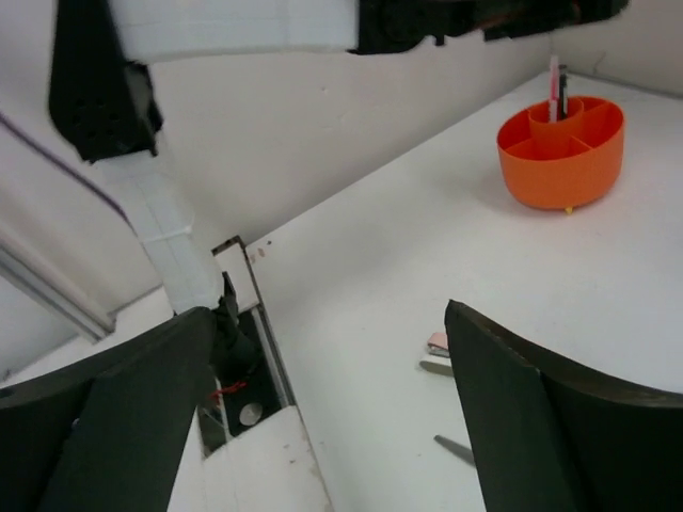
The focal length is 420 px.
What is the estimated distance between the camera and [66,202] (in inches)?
26.91

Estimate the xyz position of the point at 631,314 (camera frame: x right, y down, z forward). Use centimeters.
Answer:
(29.5, 5.7, 42.8)

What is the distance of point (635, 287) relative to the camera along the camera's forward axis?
445mm

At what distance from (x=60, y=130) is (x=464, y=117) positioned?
2.424ft

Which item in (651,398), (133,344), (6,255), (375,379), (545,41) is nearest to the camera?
(651,398)

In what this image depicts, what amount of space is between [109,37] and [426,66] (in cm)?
61.8

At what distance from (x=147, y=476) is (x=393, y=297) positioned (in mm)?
485

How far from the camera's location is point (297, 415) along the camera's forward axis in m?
0.497

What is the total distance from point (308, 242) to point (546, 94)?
51.8 centimetres

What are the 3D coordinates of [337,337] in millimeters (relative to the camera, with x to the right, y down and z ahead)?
(-8, 104, 558)

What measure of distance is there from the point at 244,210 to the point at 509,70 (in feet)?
1.962

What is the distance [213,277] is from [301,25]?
0.883 ft

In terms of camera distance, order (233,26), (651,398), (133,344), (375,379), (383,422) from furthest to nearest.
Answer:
(375,379)
(383,422)
(233,26)
(133,344)
(651,398)

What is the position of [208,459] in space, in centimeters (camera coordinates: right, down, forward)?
(-16.2, 24.1, 50.3)

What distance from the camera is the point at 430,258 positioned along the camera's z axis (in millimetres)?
593

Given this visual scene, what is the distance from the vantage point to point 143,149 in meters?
0.354

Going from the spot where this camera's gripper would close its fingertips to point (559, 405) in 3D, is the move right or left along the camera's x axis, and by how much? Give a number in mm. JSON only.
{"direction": "right", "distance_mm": 41}

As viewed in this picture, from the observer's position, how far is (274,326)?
0.619 meters

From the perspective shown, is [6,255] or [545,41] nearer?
[6,255]

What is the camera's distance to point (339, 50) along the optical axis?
13.26 inches

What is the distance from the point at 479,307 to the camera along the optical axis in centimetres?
50.5

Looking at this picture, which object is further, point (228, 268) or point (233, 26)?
point (228, 268)

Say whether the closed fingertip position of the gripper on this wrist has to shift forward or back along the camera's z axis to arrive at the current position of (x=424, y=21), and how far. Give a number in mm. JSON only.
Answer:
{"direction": "forward", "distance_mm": 180}

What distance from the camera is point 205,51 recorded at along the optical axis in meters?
0.319

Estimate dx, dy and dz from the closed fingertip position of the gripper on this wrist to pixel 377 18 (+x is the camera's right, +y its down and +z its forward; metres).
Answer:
(0.031, -0.207, 0.177)

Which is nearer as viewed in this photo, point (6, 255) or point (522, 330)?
point (522, 330)

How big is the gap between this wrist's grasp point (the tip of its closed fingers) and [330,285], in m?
0.486
